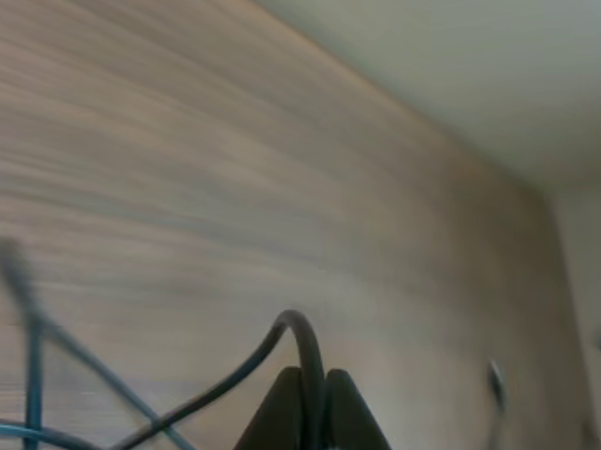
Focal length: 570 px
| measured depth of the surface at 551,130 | 76.6 cm |
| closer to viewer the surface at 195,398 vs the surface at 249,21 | the surface at 195,398 |
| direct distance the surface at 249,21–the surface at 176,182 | 18.3 cm |
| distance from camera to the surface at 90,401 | 31.2 cm |
